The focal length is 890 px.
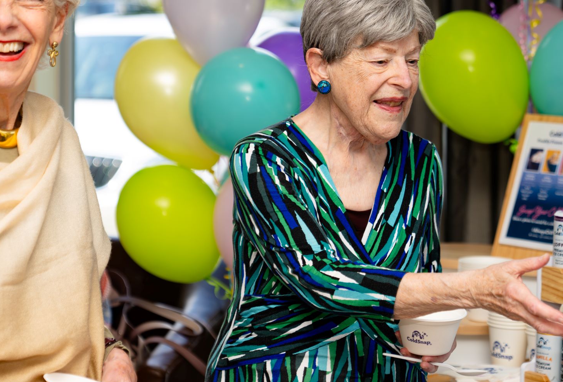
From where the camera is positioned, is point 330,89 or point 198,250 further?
point 198,250

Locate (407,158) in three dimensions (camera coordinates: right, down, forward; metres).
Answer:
(0.24, -0.06, 1.72)

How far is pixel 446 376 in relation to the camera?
221 centimetres

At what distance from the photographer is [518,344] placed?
2.27 metres

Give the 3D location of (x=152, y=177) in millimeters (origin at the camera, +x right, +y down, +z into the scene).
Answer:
(-419, -44, 2918)

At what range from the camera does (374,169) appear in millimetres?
1683

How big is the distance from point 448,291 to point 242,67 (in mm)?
1262

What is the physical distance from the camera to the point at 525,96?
2762 mm

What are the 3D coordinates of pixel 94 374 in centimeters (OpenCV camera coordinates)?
(-34, 33, 161)

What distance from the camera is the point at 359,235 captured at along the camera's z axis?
1605 millimetres

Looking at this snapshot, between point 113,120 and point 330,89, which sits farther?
point 113,120

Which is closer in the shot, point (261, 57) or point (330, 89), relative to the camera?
point (330, 89)

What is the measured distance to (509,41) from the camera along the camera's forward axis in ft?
8.95

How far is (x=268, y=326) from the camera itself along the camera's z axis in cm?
160

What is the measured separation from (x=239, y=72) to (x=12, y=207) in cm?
114

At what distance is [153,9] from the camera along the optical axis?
4418 millimetres

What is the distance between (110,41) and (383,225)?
10.2ft

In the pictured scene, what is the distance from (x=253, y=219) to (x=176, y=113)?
1330mm

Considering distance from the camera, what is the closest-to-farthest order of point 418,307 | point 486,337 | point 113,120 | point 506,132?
point 418,307 < point 486,337 < point 506,132 < point 113,120

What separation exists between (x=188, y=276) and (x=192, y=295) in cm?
58

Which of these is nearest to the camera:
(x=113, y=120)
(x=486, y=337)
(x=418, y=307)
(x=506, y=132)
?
(x=418, y=307)

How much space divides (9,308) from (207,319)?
6.04ft

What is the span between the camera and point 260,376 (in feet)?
5.24
